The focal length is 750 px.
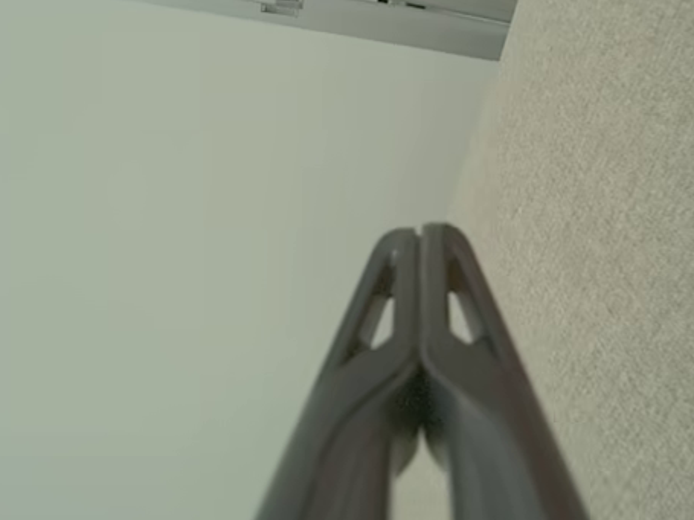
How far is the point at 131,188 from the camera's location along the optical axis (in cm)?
84.5

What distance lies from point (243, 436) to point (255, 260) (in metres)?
0.311

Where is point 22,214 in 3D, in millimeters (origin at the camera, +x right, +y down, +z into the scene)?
(-359, -52, 853)

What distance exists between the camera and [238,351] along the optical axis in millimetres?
1001

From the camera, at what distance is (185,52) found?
2.484ft

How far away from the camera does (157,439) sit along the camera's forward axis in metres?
1.084

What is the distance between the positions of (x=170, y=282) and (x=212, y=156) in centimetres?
18.4

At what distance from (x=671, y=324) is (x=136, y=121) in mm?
677

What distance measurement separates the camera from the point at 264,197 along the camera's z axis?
34.03 inches

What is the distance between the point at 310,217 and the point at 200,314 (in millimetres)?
197

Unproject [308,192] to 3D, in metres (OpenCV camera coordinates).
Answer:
(-0.043, -0.077, 0.862)

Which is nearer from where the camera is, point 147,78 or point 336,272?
point 147,78

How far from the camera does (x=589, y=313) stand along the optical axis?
273mm

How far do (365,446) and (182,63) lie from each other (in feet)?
2.439

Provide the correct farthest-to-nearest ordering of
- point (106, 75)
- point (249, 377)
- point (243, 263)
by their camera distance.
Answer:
point (249, 377), point (243, 263), point (106, 75)

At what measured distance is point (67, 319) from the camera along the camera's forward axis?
0.946 m

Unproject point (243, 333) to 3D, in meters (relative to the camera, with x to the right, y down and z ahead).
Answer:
(-0.131, 0.092, 0.983)

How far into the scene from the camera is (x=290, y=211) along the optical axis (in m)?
0.877

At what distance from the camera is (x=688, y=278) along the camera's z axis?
0.716 feet

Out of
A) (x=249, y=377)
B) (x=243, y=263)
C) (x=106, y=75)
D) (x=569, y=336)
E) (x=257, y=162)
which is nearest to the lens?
(x=569, y=336)

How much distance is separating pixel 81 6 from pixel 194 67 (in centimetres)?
12.0

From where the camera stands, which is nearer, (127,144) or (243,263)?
(127,144)
